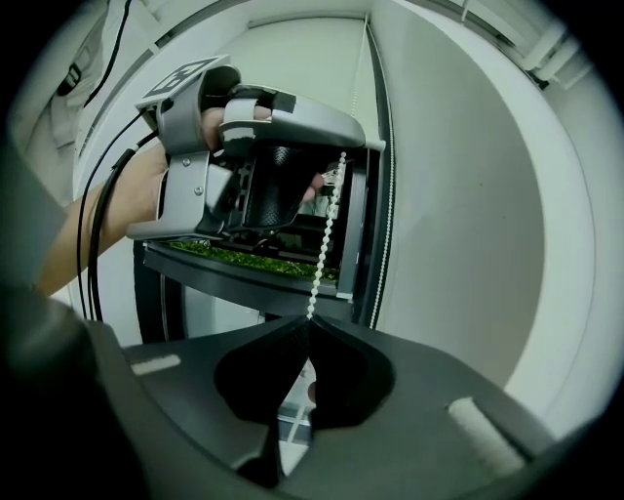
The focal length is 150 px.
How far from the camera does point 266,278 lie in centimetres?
31.1

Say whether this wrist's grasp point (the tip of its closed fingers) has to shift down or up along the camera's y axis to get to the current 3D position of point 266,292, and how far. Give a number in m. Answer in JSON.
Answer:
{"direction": "down", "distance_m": 0.053}

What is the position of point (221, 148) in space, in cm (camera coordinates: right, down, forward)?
(-7.7, -8.1, 9.7)

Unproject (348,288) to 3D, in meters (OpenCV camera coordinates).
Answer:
(0.070, 0.086, 0.289)

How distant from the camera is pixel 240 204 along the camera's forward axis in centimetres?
12.2

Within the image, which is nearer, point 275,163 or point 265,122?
point 265,122

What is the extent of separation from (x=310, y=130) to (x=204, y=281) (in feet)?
1.380

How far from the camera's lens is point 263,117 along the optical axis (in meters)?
0.086

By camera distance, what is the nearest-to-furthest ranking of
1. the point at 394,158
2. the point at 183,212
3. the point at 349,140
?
the point at 183,212 → the point at 349,140 → the point at 394,158

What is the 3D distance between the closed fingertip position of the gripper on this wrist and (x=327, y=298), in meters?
0.214

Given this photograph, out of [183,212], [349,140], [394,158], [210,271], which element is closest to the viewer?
[183,212]

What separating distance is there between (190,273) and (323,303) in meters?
0.374

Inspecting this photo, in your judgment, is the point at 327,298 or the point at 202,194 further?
the point at 327,298

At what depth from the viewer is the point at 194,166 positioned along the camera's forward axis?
77 mm

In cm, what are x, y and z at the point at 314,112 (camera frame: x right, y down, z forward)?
(0.0, -10.8, 9.5)

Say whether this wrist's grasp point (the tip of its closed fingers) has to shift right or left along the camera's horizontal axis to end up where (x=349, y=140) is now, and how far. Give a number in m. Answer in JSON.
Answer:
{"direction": "right", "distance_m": 0.038}

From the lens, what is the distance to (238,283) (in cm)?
32.8

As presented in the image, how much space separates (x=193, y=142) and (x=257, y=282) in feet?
0.982

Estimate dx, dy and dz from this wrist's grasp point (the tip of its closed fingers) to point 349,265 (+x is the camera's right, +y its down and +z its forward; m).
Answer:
(0.079, -0.015, 0.184)

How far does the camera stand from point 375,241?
25.0 centimetres

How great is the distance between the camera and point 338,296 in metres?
0.290

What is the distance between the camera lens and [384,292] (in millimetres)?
235

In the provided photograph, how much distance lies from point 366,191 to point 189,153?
0.299 meters

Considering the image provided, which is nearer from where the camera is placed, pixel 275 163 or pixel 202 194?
pixel 202 194

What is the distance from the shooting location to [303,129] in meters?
0.099

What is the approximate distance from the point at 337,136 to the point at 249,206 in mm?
99
